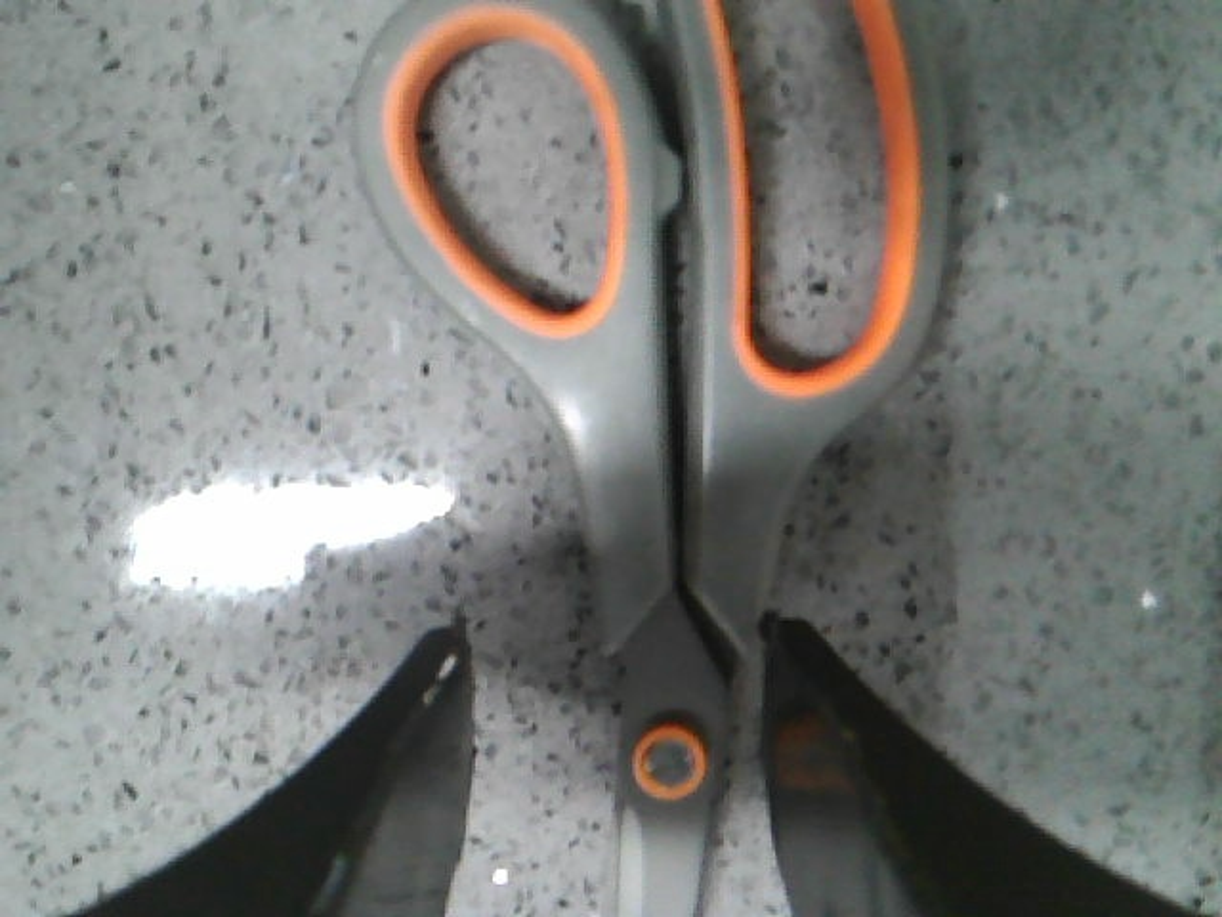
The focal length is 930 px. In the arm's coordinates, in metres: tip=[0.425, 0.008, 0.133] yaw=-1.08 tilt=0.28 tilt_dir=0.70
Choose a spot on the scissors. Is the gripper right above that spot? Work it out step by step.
Scissors: pixel (684, 511)
Spot straight below the gripper: (630, 645)
Offset right in the picture ≈ 0.008 m
Offset up in the picture ≈ 0.019 m
Picture right, in the arm's axes = (cos(yaw), sin(yaw)) = (cos(-1.08), sin(-1.08)) = (0.471, -0.882)
Picture up, in the arm's axes = (-sin(yaw), cos(yaw)) = (0.882, 0.471)
Move = offset right * picture right + offset up * picture up = 0.008 * (0.471, -0.882) + 0.019 * (0.882, 0.471) = (0.021, 0.002) m
New position = tip + move = (0.425, 0.008) + (0.021, 0.002) = (0.446, 0.010) m
Distance to move = sqrt(0.021^2 + 0.002^2) = 0.021 m
Lined up (within 0.02 m)? 0.021 >= 0.02, so no
